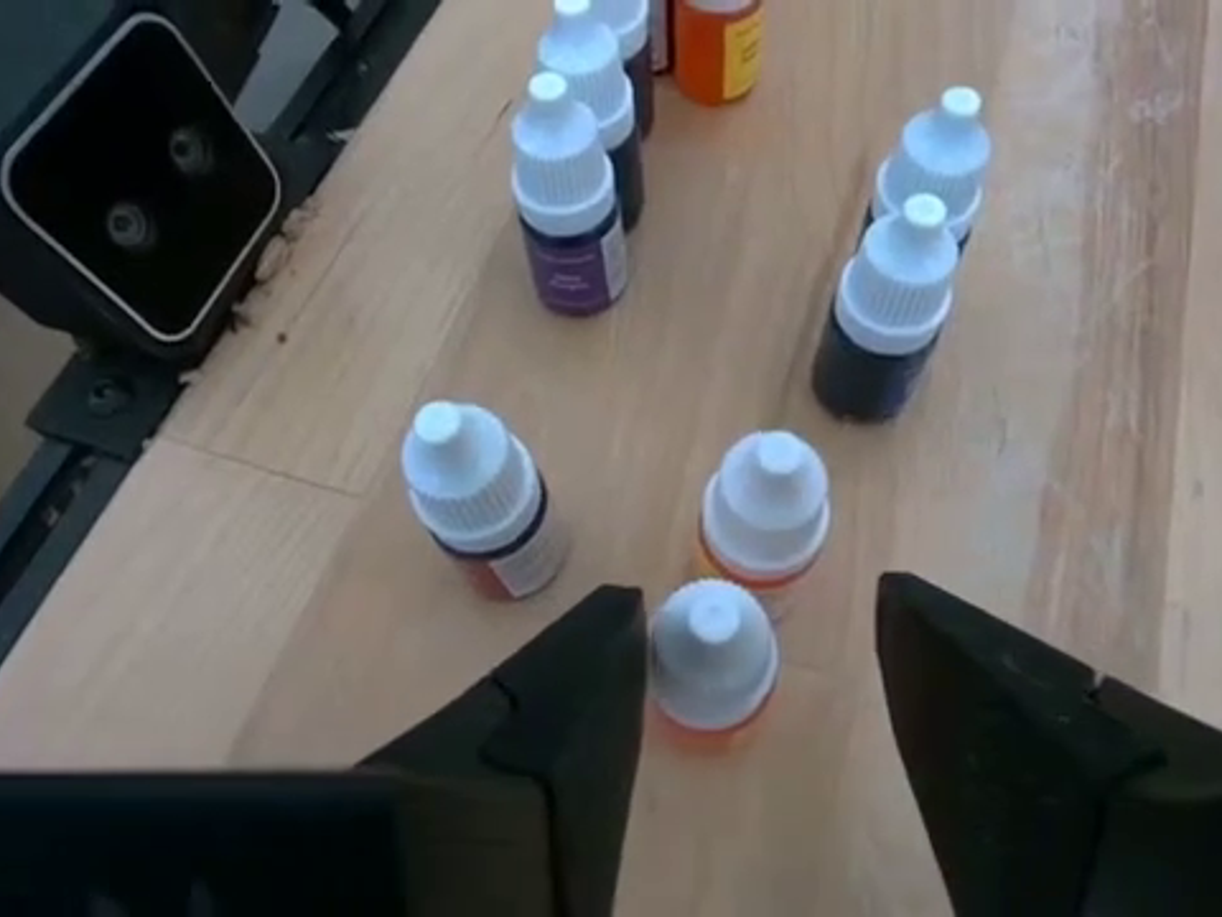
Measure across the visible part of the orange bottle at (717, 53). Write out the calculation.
Real span ≈ 1.8 cm
Opposite edges: (675, 53), (757, 53)
Span in pixels = 757 − 675 = 82 px
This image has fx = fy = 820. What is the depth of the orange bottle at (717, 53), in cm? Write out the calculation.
Distance from the camera = focal length × real span ÷ span in pixels = 820 × 1.8 ÷ 82 = 18.0 cm
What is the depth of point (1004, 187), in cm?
17.9
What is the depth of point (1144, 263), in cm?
17.0
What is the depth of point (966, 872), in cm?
8.1
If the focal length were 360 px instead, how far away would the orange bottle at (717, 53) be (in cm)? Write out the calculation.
Distance from the camera = focal length × real span ÷ span in pixels = 360 × 1.8 ÷ 82 = 7.9 cm
